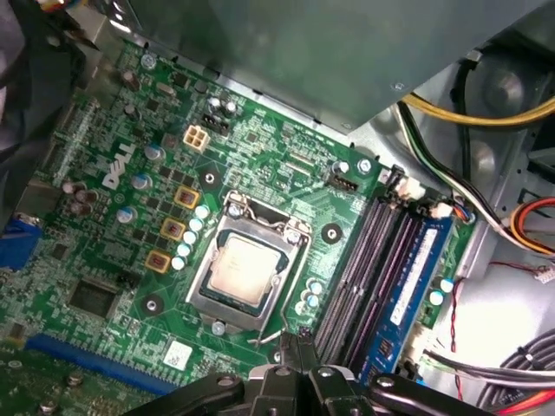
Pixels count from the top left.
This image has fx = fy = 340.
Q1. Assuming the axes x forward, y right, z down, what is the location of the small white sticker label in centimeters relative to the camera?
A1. (18.5, -5.6, 7.8)

